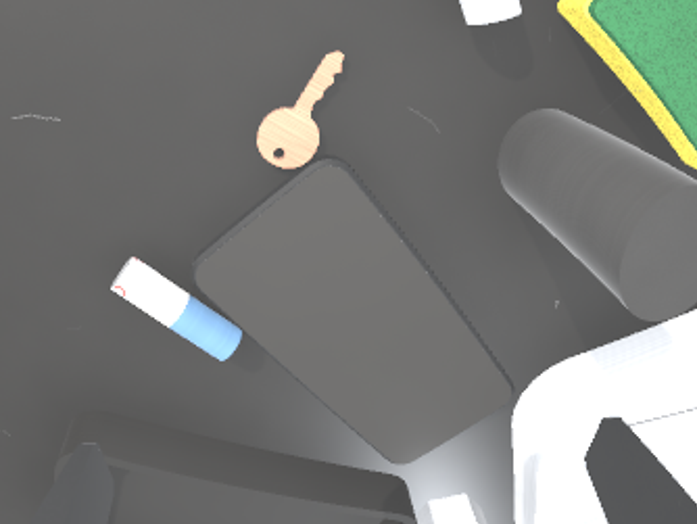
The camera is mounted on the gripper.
Q: The tray at 689,451 or the battery at 176,310: which one is nearer the fingertips?
A: The battery
Q: Fingertips to the cylinder, what's the distance?
A: Approximately 87 mm
Q: Distance from the end of the fingers to the nut, please.
A: Approximately 208 mm
Q: how far ahead of the gripper tips is the phone along its axis
A: Approximately 105 mm
Q: In which direction and by how much should the end effector translate sideways to align with the sponge at 681,36?
A: Right: 116 mm
Q: Would the gripper still be short of the sponge at 681,36 after advancing 200 mm in the direction it points? Return a boolean.
A: False
Q: Tell me how much farther the gripper must advance to line up with the key.
A: Approximately 111 mm
